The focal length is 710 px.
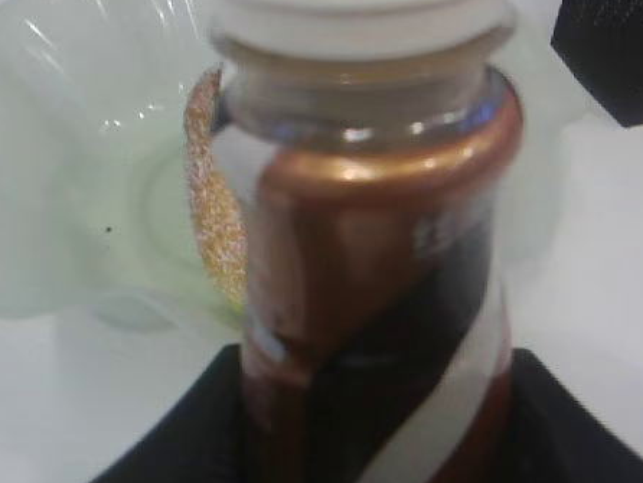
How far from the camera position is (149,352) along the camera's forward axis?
0.733 feet

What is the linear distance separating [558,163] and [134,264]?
17.2 cm

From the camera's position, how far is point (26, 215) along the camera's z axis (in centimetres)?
23.0

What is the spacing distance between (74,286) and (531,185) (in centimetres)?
17.2

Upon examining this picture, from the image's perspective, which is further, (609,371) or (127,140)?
(127,140)

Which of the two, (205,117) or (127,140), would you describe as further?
(127,140)

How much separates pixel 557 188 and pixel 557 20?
11.0 centimetres

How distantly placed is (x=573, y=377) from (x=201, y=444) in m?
0.16

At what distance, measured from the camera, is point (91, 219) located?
10.23 inches

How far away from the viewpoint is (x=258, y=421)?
3.89 inches

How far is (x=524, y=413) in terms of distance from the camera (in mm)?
96

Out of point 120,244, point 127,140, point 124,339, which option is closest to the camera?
point 124,339

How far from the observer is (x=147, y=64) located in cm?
29.7

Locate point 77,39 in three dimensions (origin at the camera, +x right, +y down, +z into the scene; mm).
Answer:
(-95, -79, 280)

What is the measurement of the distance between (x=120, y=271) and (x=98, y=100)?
81 mm

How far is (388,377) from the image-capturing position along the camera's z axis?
90 millimetres

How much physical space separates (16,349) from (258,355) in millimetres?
153

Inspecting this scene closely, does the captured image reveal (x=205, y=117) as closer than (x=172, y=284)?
Yes

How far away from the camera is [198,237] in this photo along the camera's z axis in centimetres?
21.1

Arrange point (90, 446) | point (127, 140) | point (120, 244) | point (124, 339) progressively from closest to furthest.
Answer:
point (90, 446) → point (124, 339) → point (120, 244) → point (127, 140)

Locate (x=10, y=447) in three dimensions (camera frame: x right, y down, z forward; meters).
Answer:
(-0.084, 0.056, 0.202)

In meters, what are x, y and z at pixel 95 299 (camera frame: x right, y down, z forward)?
(-0.070, 0.018, 0.227)

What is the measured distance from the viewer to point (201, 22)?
0.31m
